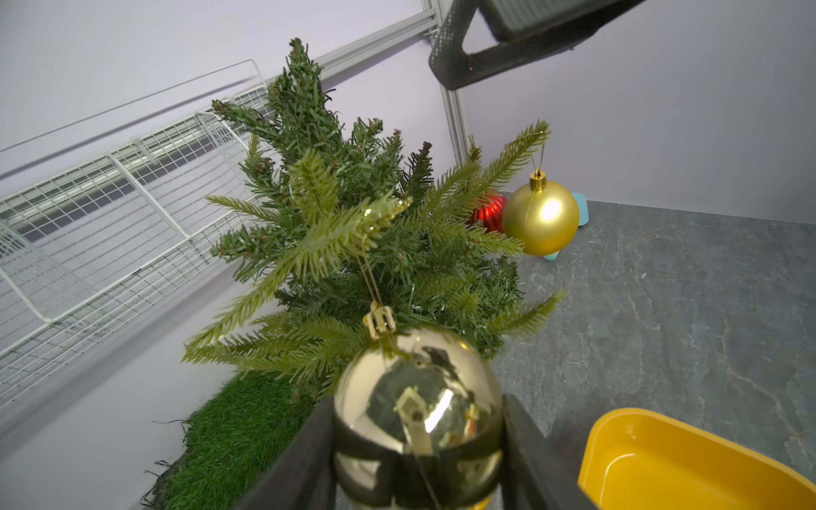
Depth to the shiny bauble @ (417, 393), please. 2.9 inches
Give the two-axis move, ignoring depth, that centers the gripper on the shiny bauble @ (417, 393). Right 0.1 inches, up 1.0 inches
